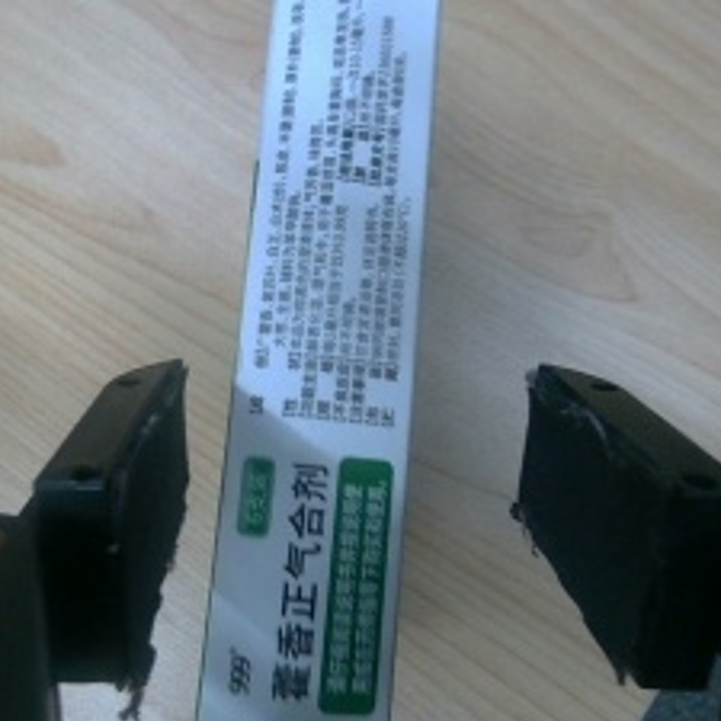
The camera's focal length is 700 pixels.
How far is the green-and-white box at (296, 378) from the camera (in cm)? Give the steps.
Real span ≈ 2.7 cm
Edges: (234, 374), (413, 386)
Span in pixels = √((413 - 234)² + (386 - 374)²) = 179 px
Depth = focal length · real span / span in pixels = 700 · 2.7 / 179 = 10.6 cm
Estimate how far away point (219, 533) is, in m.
0.102
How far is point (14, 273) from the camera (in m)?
0.201
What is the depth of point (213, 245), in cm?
20.3
